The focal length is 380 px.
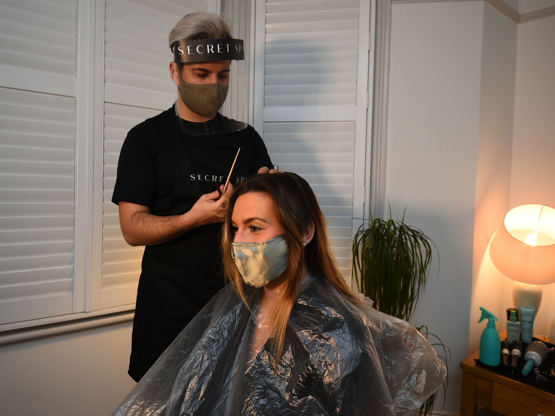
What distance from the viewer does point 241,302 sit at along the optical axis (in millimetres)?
1259

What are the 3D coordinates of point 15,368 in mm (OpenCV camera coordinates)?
(-1128, 692, 1654)

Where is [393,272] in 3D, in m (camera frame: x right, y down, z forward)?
(0.58, 0.32, 1.93)

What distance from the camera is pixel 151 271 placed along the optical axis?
4.83 feet

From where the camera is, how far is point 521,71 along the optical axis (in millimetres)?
2369

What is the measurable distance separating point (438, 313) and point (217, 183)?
1596mm

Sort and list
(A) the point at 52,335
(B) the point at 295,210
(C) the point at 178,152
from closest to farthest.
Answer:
1. (B) the point at 295,210
2. (C) the point at 178,152
3. (A) the point at 52,335

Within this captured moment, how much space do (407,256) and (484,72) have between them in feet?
3.77

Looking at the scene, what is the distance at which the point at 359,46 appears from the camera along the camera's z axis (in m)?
2.08

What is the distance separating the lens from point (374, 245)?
1979 millimetres

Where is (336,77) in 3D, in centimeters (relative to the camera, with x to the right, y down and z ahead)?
(33, -71, 211)

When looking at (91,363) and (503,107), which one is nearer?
(91,363)

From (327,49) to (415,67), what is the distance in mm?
529

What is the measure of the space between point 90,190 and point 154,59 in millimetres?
737

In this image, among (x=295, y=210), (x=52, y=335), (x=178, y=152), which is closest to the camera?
(x=295, y=210)

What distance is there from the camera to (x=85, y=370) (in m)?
1.84

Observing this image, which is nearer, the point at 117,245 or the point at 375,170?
the point at 117,245

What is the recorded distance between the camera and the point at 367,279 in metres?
2.00

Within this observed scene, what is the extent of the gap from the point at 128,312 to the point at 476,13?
97.3 inches

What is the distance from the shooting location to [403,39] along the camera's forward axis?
86.4 inches

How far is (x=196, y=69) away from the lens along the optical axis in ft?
4.22

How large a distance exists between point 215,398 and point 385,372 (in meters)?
0.49
